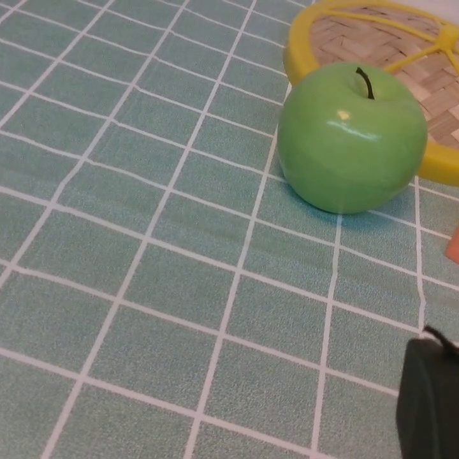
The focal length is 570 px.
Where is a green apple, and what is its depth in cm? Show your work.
Pixel: (353, 129)
Endpoints: (278, 124), (424, 153)
Apparent size = √((424 − 278)² + (153 − 124)²) = 149 px
Real size ≈ 7.7 cm
Distance = focal length × real size ÷ apparent size = 570 × 7.7 ÷ 149 = 29.5 cm
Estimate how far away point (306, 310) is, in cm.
27.7
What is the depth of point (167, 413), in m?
0.225
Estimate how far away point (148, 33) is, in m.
0.408
